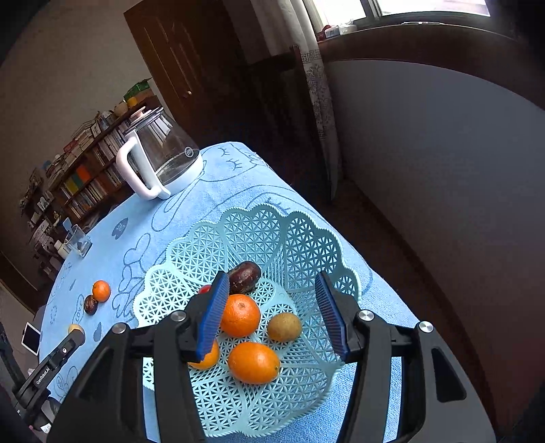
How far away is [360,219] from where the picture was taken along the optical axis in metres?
1.036

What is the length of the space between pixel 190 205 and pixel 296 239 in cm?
24.2

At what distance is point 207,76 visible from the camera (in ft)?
4.585

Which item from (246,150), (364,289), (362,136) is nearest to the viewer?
(364,289)

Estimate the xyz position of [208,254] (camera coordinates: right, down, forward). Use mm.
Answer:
(-71, 36, 234)

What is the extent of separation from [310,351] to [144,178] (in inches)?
16.37

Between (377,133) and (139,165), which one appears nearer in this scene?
(139,165)

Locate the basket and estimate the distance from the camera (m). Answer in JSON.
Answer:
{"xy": [266, 235], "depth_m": 0.220}

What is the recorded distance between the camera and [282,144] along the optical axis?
1.315 m

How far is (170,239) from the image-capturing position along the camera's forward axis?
0.319 metres

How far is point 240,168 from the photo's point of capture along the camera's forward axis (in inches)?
15.57

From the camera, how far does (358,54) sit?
50.6cm

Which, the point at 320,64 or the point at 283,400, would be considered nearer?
the point at 283,400

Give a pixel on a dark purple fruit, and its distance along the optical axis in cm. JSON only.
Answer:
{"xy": [244, 272], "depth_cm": 19.3}

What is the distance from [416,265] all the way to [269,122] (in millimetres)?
1204

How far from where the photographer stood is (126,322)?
227 millimetres

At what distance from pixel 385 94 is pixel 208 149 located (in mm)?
594

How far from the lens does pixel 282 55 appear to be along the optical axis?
2.465 ft

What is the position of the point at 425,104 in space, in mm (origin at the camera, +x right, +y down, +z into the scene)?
(418, -320, 376)

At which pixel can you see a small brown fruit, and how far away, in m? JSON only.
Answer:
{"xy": [284, 327], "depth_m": 0.152}
